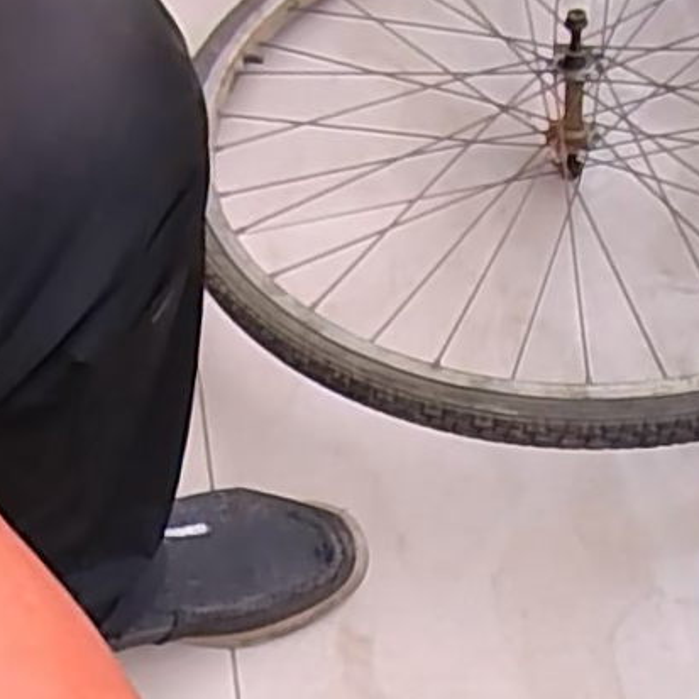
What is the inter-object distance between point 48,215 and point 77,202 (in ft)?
0.033

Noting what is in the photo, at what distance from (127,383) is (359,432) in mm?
299

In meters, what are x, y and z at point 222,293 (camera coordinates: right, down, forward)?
(-0.085, -0.038, 0.695)

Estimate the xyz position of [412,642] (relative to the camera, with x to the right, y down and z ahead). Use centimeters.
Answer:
(4.3, 19.7, 67.3)

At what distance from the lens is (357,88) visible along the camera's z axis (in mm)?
817

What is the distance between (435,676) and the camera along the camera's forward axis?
66.1 cm

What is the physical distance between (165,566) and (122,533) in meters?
0.088

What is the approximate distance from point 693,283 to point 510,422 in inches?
9.96

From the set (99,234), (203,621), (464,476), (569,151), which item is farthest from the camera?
(569,151)

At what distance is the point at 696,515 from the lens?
67.1 centimetres

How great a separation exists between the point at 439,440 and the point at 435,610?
0.389 ft

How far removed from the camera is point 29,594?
272 mm

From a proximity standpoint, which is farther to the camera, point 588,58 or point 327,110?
point 327,110

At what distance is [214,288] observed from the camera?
0.700 meters

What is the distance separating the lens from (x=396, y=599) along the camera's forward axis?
0.688 m

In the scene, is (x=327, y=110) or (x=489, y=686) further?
(x=327, y=110)

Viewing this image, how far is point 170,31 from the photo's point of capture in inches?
15.16

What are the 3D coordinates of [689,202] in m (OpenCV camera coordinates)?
(0.258, -0.112, 0.749)

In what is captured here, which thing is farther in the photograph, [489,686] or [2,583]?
[489,686]

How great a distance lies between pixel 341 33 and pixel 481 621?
20.09 inches

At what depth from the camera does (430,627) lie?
676mm

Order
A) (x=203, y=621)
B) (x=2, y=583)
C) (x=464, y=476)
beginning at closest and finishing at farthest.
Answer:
(x=2, y=583)
(x=203, y=621)
(x=464, y=476)

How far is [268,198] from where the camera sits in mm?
778
